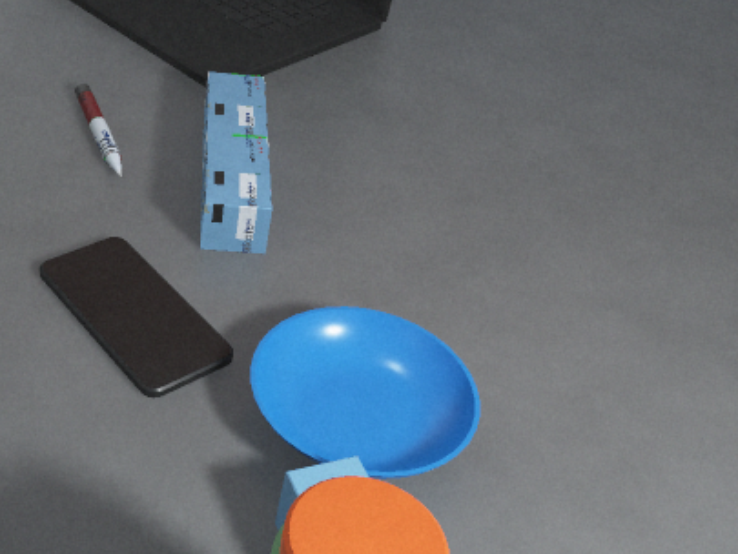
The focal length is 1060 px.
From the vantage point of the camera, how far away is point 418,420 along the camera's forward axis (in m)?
0.660

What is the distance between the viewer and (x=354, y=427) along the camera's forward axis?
645 millimetres

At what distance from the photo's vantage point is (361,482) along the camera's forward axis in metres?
0.441

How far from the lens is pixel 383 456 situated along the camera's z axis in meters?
0.632

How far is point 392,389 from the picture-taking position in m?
0.676

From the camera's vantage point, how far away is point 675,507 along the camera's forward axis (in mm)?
653

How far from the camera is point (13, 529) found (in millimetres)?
546

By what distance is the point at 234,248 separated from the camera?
0.753 m
